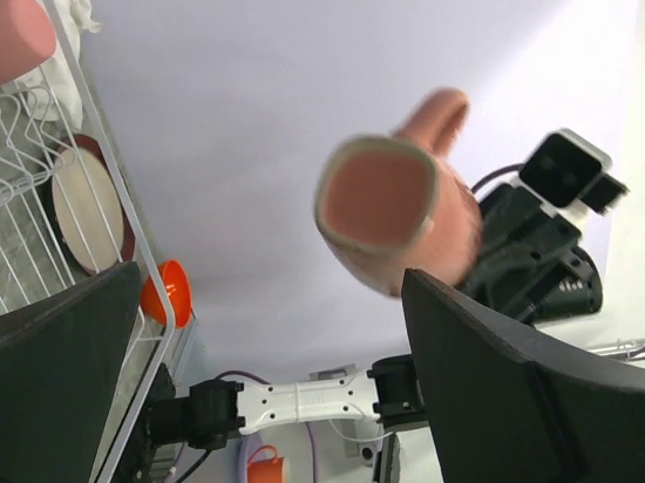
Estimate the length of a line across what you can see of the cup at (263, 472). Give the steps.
Physical size ≈ 9.6 cm
Edge pixels: (246, 472), (290, 472)
Size in pixels = 290 − 246 = 44 px
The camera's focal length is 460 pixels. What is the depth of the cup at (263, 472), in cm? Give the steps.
Depth = focal length × physical size ÷ size in pixels = 460 × 9.6 ÷ 44 = 100.4 cm
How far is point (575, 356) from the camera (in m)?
0.077
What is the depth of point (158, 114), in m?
0.771
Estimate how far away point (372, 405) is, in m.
0.658
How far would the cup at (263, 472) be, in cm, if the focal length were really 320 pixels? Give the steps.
Depth = focal length × physical size ÷ size in pixels = 320 × 9.6 ÷ 44 = 69.8 cm
